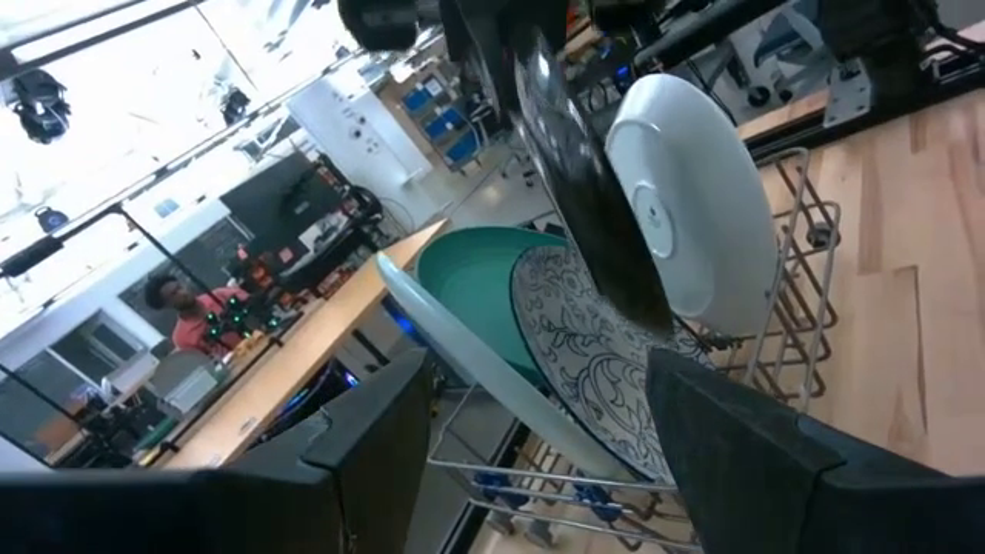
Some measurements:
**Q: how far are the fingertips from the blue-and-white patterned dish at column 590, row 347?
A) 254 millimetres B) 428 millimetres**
A) 254 millimetres

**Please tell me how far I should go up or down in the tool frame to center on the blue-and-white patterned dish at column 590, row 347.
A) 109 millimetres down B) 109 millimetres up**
A) 109 millimetres down

